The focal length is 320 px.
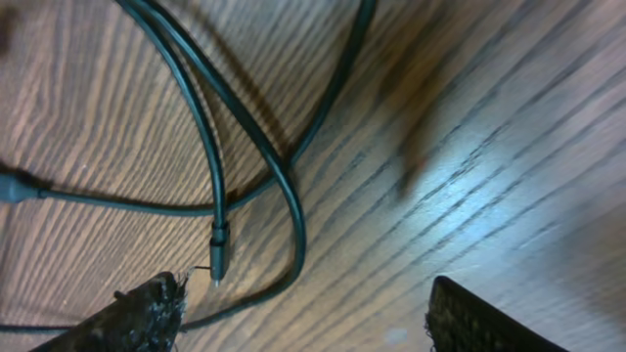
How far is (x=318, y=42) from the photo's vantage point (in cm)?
9.5

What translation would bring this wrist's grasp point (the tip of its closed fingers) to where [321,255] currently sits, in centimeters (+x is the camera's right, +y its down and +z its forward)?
(0.5, 0.0, 4.1)

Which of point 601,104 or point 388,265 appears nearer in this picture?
point 601,104

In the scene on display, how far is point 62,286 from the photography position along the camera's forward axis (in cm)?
18.2

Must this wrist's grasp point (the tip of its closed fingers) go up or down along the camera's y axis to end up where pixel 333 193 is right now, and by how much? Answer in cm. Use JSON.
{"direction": "up", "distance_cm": 2.8}

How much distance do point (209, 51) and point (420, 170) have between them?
0.08 meters

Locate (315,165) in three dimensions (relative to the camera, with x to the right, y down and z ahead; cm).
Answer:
(0.2, -0.3, 11.5)

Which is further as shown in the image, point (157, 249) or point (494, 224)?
point (157, 249)

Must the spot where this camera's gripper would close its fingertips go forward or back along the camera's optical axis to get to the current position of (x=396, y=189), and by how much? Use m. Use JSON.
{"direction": "forward", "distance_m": 0.019}

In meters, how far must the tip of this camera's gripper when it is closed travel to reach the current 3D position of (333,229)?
0.04

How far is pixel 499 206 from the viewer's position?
0.11m

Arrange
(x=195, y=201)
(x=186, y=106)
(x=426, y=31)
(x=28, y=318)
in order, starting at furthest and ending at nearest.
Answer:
(x=28, y=318), (x=195, y=201), (x=186, y=106), (x=426, y=31)

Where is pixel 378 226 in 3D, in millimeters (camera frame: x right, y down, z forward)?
(26, 20, 123)

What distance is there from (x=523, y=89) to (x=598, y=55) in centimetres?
1.8

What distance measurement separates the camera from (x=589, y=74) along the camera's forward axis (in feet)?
0.28

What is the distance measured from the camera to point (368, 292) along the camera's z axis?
0.465 feet

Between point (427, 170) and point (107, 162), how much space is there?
0.416 feet

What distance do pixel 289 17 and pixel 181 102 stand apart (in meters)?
0.05

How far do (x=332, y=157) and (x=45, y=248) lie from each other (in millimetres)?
165

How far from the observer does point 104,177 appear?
0.444ft

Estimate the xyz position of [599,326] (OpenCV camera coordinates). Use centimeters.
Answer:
(11.7, 6.1, 12.8)

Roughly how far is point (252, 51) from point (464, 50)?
2.46 inches

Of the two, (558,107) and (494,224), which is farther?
(494,224)

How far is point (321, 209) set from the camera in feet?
0.41

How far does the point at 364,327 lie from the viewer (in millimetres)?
154

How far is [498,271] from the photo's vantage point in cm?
12.4

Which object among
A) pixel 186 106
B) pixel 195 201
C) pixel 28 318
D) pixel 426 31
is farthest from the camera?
pixel 28 318
